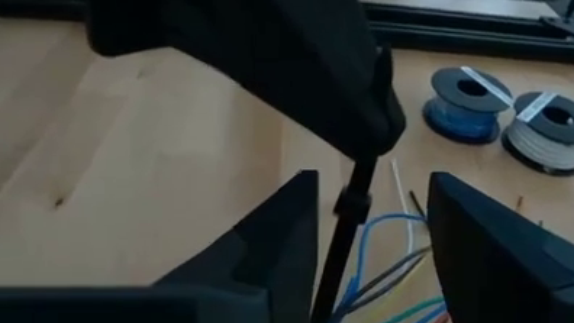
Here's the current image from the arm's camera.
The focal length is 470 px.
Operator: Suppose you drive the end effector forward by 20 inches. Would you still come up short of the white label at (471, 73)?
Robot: nope
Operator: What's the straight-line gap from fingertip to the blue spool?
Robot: 11.1 inches
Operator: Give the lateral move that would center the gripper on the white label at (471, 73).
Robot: right: 4.4 inches
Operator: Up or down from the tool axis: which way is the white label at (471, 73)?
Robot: down
